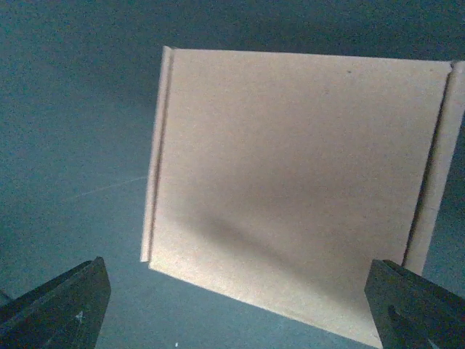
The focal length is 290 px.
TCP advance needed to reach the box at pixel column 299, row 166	0.03 m
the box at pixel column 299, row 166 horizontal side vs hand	right
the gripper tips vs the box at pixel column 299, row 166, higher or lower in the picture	lower
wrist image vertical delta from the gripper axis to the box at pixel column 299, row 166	up by 0.03 m
